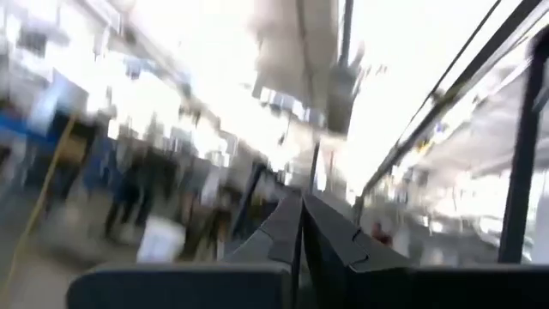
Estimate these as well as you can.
**Question:** Which is farther out, pixel (288,233) or pixel (57,41)? Answer in a sentence.
**Answer:** That's pixel (57,41).

**Question:** Let me know the depth of pixel (208,25). Roughly is fine. Tell me briefly.
**Answer:** 3.0 m, roughly.

**Question:** Which sits closer to the camera, pixel (325,88) or pixel (363,29), in this frame? Answer in a sentence.
**Answer:** It looks like pixel (363,29) is nearer.

**Question:** Measure the straight-line distance from pixel (363,29) to pixel (208,25). Roughly is fine. Answer in a sentence.
**Answer:** I get 1.7 m.

**Question:** Let me know the depth of pixel (37,112). Roughly is fine. Tell me briefly.
**Answer:** Maybe 3.5 m.

**Question:** Is pixel (197,33) more distant from the camera than 6 m? True or false?
**Answer:** false

